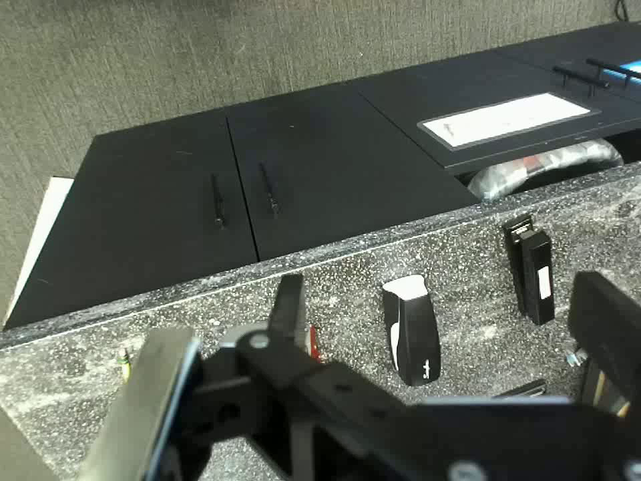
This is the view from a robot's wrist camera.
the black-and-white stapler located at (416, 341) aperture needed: 0.06 m
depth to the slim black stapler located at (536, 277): 0.59 m
